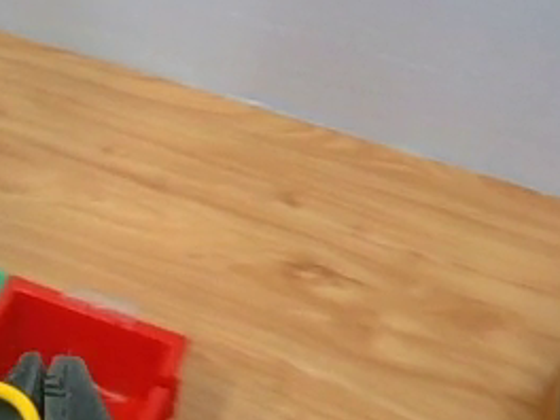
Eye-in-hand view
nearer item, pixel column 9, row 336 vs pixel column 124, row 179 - Pixel column 9, row 336
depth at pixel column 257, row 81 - 77.3 centimeters
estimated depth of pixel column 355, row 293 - 67.7 centimeters
